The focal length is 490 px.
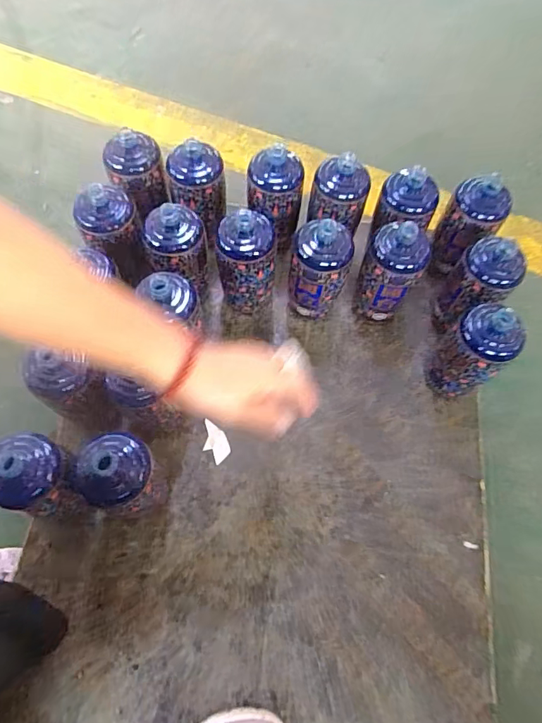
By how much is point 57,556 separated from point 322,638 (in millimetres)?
350

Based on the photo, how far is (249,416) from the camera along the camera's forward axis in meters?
0.414

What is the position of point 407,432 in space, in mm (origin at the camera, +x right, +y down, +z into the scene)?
(198, 104, 706)

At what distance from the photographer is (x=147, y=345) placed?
37.3 centimetres

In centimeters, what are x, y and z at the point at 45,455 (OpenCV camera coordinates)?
(-24.6, 10.3, 53.2)

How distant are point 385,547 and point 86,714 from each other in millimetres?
406

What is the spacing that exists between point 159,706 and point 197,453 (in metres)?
0.295

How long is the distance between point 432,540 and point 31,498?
0.497 m

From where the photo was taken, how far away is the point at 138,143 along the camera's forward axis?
68.4 cm

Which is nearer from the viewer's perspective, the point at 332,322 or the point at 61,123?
the point at 332,322

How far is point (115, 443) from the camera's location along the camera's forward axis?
52.2 cm

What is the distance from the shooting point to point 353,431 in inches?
27.60

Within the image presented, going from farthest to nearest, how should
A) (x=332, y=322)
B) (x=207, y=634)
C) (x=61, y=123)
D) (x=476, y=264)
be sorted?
(x=61, y=123), (x=332, y=322), (x=476, y=264), (x=207, y=634)

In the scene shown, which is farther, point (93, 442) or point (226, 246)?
point (226, 246)

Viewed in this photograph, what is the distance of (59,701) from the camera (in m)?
0.568

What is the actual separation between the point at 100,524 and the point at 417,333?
53.8cm

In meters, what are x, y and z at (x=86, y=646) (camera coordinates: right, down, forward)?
(-0.222, 0.343, 0.589)

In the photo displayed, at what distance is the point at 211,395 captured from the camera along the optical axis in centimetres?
39.8

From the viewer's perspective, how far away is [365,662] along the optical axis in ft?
1.983

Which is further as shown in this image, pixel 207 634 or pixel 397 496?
pixel 397 496

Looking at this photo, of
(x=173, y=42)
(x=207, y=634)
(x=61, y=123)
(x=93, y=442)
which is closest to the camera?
(x=93, y=442)

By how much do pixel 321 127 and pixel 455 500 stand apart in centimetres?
97.9

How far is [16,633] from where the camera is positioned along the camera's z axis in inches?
21.72
